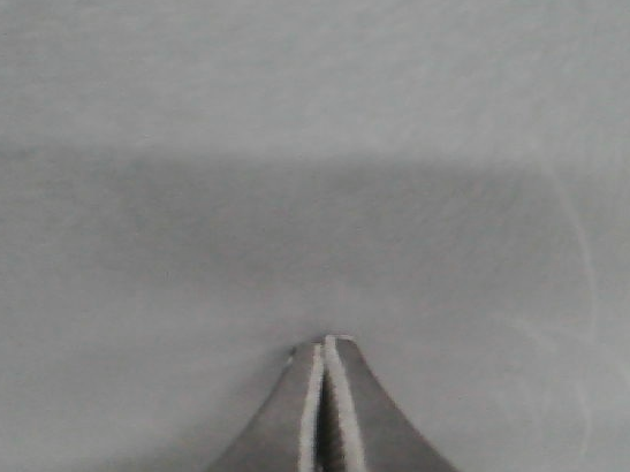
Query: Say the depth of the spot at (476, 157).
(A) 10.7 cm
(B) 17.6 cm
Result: (A) 10.7 cm
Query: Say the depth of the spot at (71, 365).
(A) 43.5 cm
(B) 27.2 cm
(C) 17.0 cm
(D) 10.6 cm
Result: (D) 10.6 cm
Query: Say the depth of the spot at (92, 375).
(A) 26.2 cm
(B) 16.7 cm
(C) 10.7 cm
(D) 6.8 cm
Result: (C) 10.7 cm
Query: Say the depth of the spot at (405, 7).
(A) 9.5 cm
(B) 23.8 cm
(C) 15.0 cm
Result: (A) 9.5 cm
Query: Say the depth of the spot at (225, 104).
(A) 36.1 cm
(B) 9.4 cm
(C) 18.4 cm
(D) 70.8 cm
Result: (B) 9.4 cm
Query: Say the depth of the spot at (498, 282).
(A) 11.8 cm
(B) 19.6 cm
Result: (A) 11.8 cm
